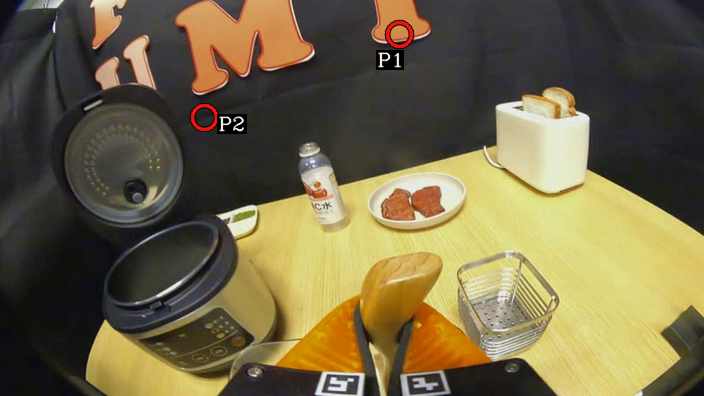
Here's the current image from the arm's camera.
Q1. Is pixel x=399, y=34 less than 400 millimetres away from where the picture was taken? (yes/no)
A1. no

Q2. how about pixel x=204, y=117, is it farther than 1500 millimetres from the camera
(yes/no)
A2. no

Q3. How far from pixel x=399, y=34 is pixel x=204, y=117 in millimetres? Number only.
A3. 604

